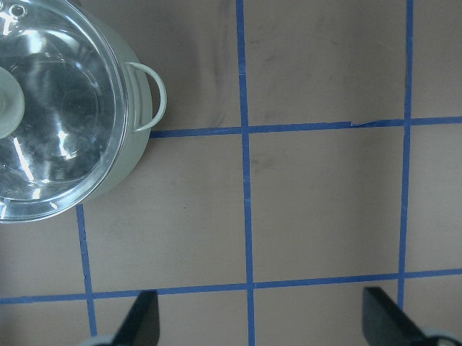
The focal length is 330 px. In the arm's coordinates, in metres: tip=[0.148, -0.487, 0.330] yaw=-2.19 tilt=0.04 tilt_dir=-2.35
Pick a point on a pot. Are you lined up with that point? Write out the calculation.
Pot: at (77, 120)
Going straight down, the gripper lands at: (233, 190)
Error right in the picture ≈ -0.198 m
Error up in the picture ≈ 0.102 m
Picture right, in the arm's axes = (cos(yaw), sin(yaw)) = (cos(-2.19), sin(-2.19)) = (-0.580, -0.814)
Picture up, in the arm's axes = (-sin(yaw), cos(yaw)) = (0.814, -0.580)
Move = error right * picture right + error up * picture up = -0.198 * (-0.580, -0.814) + 0.102 * (0.814, -0.580) = (0.198, 0.102) m
Target = tip + move = (0.148, -0.487) + (0.198, 0.102) = (0.346, -0.385) m
Distance to move = sqrt(0.198^2 + 0.102^2) = 0.223 m
Lined up (within 0.02 m)? 0.223 >= 0.02, so no
